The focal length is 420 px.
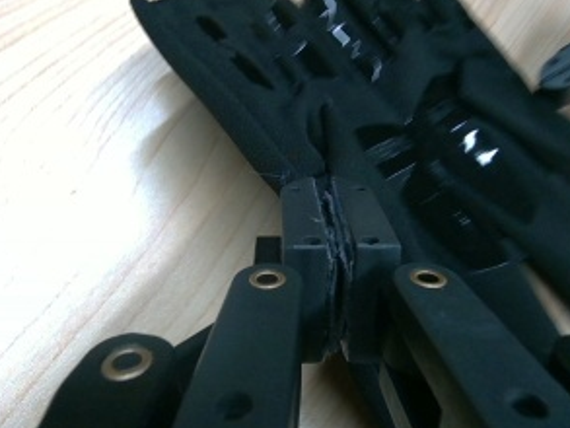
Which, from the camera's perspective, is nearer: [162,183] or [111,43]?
[162,183]

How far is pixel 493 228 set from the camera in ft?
0.547

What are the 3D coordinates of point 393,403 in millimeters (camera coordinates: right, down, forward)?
(20, 35, 76)

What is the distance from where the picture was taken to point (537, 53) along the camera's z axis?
25.2cm

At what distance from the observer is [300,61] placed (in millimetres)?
181

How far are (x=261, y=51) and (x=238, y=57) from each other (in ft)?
0.053

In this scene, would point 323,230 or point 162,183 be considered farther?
point 162,183

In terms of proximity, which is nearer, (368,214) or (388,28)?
(368,214)

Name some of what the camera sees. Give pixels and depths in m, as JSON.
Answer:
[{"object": "black gloves", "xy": [427, 135], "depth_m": 0.179}]

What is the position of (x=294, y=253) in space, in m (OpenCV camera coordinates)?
(0.002, 0.008, 0.084)

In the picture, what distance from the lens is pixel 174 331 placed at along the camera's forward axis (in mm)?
126

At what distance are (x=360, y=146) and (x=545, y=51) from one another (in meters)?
0.173

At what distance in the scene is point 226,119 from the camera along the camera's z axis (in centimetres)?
13.4

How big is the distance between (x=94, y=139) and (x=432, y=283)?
12.3cm

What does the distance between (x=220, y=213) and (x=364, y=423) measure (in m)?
0.082

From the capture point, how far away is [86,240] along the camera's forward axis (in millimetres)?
131

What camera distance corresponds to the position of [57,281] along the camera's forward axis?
0.124 metres

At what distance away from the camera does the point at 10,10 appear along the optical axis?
160 millimetres
